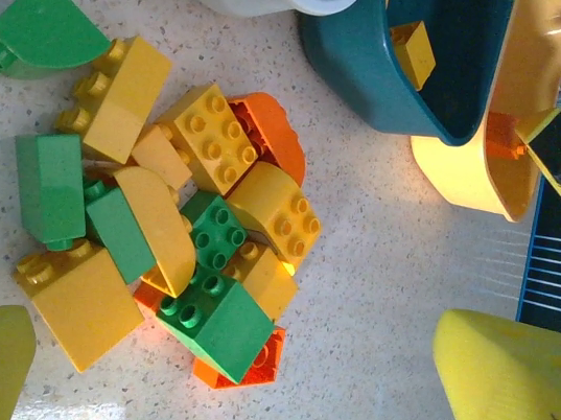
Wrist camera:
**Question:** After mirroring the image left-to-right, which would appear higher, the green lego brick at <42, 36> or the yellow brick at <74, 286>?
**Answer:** The green lego brick

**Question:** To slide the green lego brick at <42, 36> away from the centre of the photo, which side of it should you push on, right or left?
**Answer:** Right

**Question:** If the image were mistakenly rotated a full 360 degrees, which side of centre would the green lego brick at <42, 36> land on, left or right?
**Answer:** Left

